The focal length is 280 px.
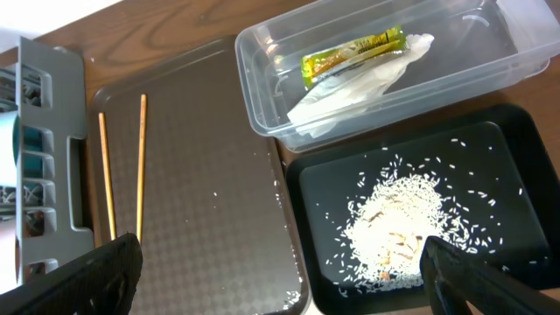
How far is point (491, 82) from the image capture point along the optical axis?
0.301 meters

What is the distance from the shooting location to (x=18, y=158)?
37.0 centimetres

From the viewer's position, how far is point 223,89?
0.428 meters

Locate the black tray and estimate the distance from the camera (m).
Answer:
(516, 149), 0.321 m

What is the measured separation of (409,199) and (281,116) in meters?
0.193

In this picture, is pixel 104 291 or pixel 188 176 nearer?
pixel 104 291

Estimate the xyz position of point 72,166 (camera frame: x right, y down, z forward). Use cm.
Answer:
(-32.6, 1.7, 44.6)

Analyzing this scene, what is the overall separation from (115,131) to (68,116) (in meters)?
0.075

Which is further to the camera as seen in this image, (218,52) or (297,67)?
(218,52)

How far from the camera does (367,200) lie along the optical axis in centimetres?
35.4

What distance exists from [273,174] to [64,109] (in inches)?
14.05

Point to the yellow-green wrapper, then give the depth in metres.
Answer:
(350,54), 0.363 metres

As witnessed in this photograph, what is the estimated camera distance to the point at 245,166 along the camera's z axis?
0.400 metres

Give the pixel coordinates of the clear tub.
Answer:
(263, 131)

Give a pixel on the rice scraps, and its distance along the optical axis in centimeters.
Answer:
(394, 220), 34.2 centimeters

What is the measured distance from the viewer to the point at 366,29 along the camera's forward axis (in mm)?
384

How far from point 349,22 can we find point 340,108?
0.177 meters

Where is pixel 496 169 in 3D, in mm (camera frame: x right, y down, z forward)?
(253, 15, 325)

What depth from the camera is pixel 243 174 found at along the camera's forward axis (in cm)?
39.9

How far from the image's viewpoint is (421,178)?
1.126ft

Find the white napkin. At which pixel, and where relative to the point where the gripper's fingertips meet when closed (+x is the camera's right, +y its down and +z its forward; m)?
(359,83), offset (0.102, -0.125, 0.258)

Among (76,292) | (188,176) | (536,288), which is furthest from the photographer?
(188,176)
